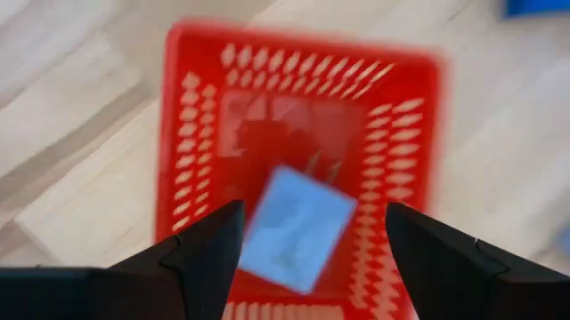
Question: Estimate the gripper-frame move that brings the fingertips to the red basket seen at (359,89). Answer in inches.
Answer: right by 1.1, up by 1.6 and forward by 2.6

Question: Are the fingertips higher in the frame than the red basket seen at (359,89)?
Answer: No.

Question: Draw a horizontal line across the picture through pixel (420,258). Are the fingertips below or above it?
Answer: Above.

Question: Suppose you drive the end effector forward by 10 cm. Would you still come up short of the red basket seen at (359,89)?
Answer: No.

